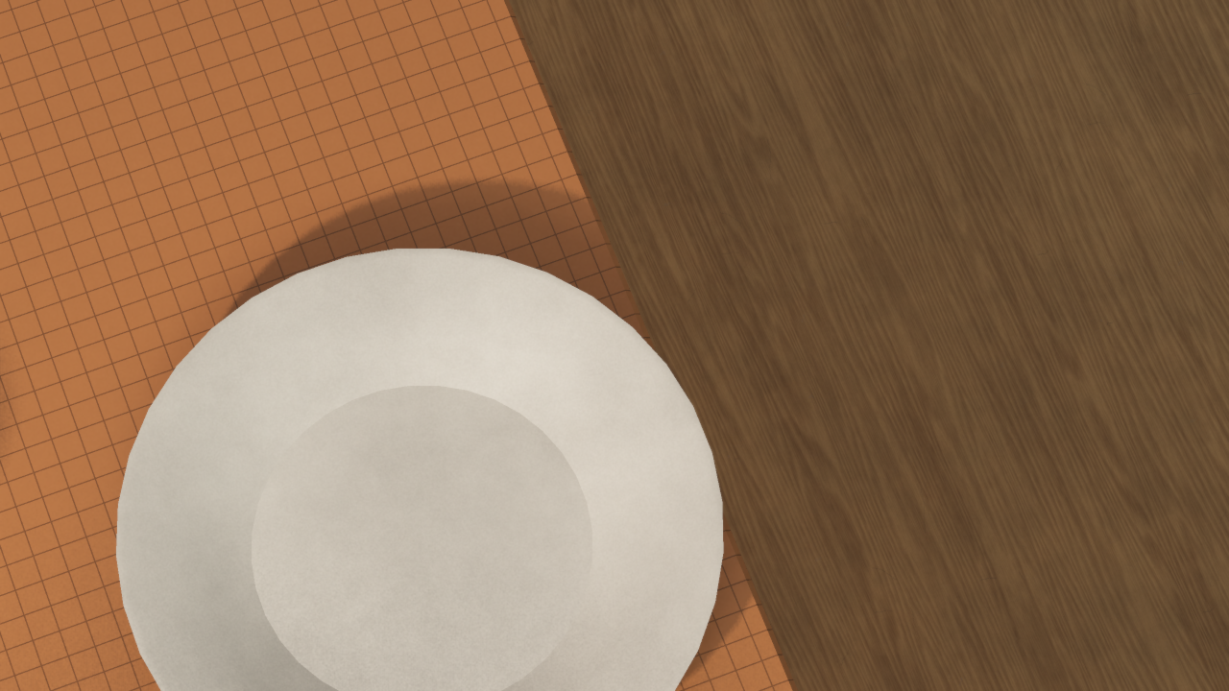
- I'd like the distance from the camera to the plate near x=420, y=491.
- About 1.27 m.
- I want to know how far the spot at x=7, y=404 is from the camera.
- About 1.28 m.
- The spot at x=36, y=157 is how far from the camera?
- About 1.31 m.
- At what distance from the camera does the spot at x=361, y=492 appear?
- About 1.27 m.
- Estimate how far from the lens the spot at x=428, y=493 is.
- About 1.27 m.
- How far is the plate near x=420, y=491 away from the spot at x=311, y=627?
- About 0.06 m.
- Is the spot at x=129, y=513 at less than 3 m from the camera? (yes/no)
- Yes.
